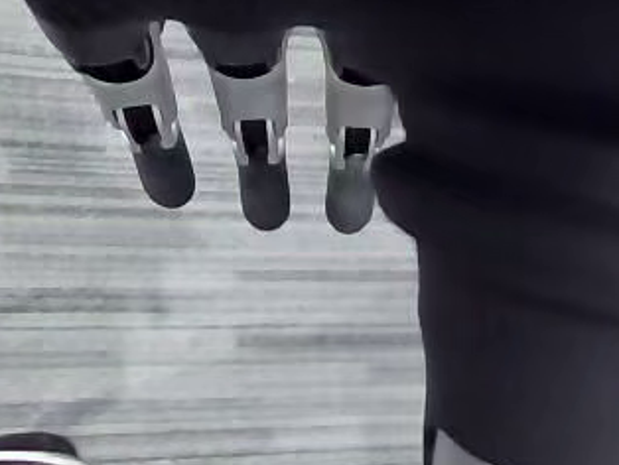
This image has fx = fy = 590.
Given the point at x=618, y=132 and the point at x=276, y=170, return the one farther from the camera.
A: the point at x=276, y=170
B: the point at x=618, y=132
A
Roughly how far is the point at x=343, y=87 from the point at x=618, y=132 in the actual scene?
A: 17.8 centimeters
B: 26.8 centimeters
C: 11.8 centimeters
C
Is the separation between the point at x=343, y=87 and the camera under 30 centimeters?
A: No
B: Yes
B
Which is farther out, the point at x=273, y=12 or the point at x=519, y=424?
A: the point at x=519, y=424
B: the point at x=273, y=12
B
